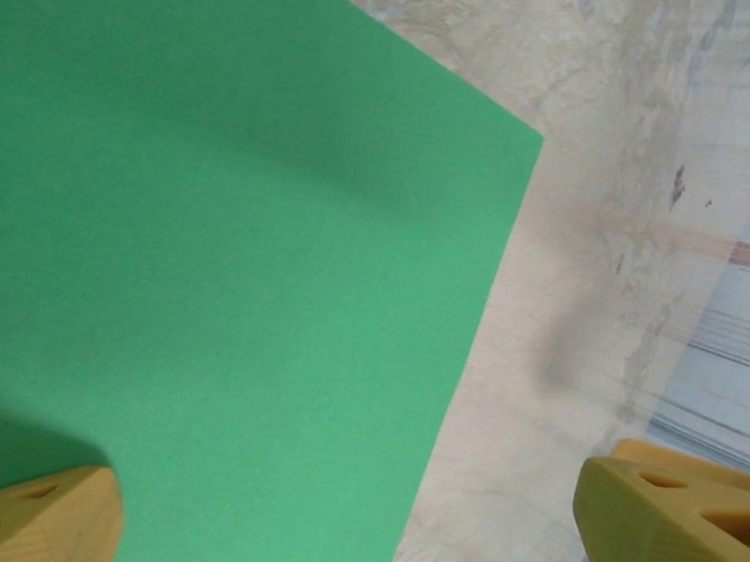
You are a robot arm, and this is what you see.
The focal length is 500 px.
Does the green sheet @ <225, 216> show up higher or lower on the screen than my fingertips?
higher
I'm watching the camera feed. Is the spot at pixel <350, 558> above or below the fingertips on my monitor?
below
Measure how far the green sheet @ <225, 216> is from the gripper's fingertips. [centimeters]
5.4cm
